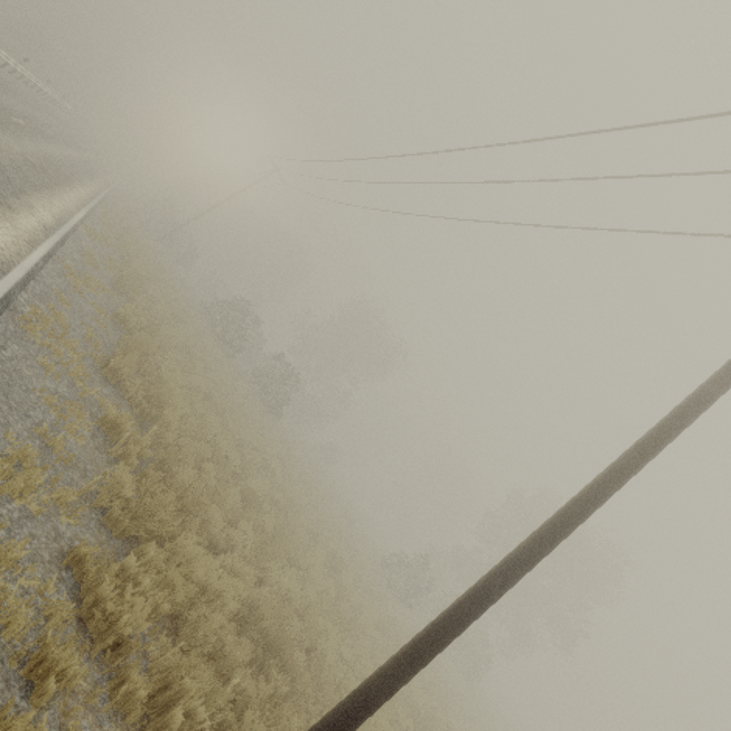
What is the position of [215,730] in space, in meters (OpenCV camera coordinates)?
(-1.68, 4.02, 5.98)

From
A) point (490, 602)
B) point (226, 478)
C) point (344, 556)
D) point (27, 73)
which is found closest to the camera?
point (490, 602)

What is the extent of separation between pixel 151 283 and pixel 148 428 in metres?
12.9

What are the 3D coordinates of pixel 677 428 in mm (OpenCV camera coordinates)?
(3648, 709, 5948)

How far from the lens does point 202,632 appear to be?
6278mm

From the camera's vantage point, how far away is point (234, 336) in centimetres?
3075

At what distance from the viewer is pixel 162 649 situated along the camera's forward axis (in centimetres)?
567

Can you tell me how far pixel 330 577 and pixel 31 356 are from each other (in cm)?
1135

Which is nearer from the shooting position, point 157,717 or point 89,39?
point 157,717

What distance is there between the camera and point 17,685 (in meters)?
3.73

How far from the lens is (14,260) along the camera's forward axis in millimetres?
8356

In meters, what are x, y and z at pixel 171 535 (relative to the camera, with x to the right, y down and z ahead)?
(-2.87, 2.46, 7.61)

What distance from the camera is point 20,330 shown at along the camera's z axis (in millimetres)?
7293

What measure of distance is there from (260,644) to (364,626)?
712cm

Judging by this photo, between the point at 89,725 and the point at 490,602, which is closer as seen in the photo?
the point at 89,725

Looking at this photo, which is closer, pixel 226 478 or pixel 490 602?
pixel 490 602

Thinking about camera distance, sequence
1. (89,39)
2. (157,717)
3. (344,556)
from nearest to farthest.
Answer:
(157,717) < (344,556) < (89,39)

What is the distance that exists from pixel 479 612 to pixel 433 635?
1.79ft

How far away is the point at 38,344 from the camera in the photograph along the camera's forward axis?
24.8ft

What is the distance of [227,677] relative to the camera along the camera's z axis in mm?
6700
